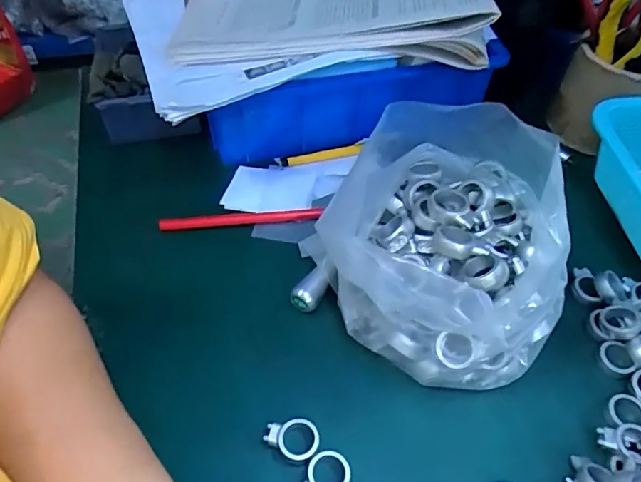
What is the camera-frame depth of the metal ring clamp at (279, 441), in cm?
31.6
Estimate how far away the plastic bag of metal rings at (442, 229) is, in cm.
35.3
